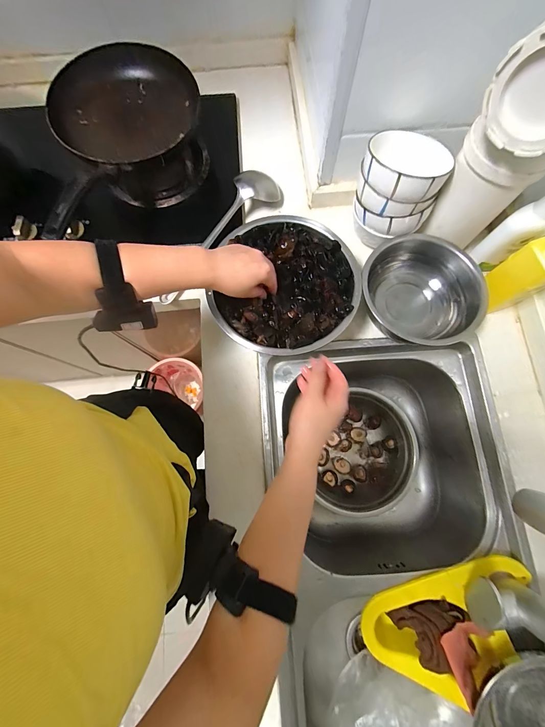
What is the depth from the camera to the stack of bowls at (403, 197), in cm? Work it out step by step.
Edge pixels: (375, 134), (375, 248)
True size across the line of sight ≈ 18.8 cm
Size in pixels = 248 - 134 = 114 px
Focal length ≈ 290 px
Depth = focal length × true size / size in pixels = 290 × 18.8 / 114 = 47.8 cm
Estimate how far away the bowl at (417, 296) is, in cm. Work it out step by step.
Edge pixels: (362, 288), (487, 288)
True size across the line of sight ≈ 21.7 cm
Size in pixels = 487 - 362 = 125 px
Depth = focal length × true size / size in pixels = 290 × 21.7 / 125 = 50.3 cm
